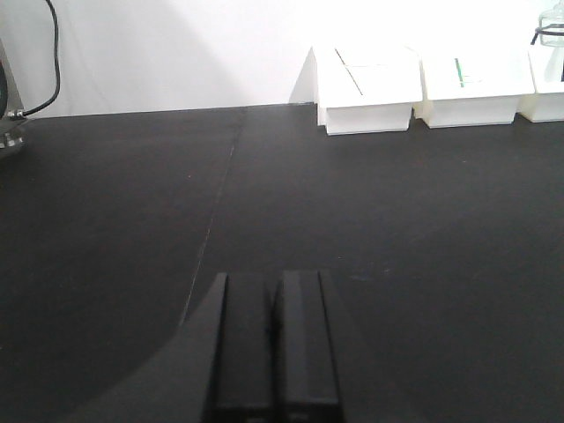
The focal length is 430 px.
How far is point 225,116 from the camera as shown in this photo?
83.9 cm

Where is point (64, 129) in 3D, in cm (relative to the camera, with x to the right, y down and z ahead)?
(-39.6, -11.9, 83.8)

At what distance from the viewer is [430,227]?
443 mm

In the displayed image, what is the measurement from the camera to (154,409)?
0.217 feet

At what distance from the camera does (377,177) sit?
0.555m

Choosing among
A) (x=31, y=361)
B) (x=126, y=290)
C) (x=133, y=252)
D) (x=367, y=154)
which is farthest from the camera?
(x=367, y=154)

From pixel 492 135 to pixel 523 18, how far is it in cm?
34.6

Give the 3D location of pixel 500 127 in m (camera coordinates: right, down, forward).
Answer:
(0.353, -0.100, 0.677)

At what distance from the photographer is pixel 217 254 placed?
430mm

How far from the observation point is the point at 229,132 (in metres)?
0.758

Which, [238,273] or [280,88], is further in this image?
[280,88]

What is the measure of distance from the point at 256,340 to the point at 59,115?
0.964 meters

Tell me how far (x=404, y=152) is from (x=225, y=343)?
57.6 centimetres

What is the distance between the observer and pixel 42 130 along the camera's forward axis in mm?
842

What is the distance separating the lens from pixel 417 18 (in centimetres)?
83.8

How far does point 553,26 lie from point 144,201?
67.8cm

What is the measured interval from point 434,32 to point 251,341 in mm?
894

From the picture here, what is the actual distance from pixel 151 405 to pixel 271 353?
0.026 meters

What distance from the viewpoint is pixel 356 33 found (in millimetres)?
849

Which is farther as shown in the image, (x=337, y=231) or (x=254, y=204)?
(x=254, y=204)

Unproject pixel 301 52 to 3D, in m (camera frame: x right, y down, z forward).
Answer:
(0.059, -0.274, 0.855)

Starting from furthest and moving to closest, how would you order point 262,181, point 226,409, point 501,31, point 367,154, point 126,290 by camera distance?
point 501,31
point 367,154
point 262,181
point 126,290
point 226,409

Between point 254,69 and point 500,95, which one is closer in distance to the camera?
point 500,95
